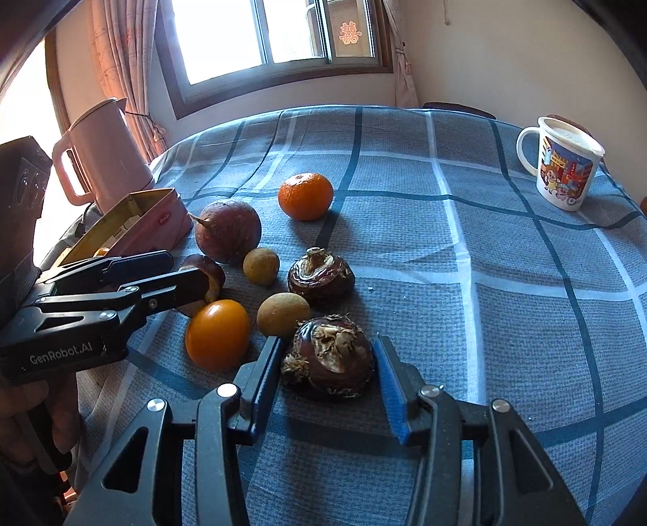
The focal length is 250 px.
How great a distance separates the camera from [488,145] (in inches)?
10.05

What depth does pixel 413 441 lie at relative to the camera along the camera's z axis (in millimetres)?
61

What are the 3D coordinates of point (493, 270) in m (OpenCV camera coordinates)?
(0.118, -0.006, 0.147)

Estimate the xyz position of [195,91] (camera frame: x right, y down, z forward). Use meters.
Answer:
(-0.646, -0.924, 0.831)

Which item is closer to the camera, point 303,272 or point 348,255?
point 303,272

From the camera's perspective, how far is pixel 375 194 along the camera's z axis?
22.8 cm

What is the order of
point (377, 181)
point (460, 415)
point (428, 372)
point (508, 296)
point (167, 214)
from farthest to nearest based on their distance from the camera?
point (377, 181) → point (167, 214) → point (508, 296) → point (428, 372) → point (460, 415)

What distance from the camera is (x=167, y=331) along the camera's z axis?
14.8 centimetres

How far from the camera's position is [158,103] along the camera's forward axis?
702 millimetres

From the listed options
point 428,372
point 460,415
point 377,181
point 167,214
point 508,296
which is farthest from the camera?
point 377,181

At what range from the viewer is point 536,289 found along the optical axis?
0.13 m

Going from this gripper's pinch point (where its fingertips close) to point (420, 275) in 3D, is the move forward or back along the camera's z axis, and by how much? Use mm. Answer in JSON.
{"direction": "forward", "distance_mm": 25}

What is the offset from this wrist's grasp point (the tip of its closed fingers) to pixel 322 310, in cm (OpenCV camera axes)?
(-0.4, -1.8, 1.6)

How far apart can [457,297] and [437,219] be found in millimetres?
84

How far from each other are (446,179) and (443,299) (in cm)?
16.8

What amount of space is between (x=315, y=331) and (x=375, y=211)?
0.14m

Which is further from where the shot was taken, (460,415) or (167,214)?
(167,214)

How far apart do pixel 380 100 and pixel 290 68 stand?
0.93 metres

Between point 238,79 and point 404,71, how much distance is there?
1499 millimetres

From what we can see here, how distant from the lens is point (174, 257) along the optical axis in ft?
0.68

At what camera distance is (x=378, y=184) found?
0.24 metres

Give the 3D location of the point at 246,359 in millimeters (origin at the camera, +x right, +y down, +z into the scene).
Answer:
(-45, 45, 130)

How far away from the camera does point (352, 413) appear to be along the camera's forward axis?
0.10 m

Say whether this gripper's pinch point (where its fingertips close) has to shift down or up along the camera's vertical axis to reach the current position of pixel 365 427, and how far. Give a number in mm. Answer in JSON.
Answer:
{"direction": "down", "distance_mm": 32}

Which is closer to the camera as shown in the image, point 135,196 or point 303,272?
point 303,272

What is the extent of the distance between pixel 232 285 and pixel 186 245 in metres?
0.09

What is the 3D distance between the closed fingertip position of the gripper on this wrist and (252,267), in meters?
0.07
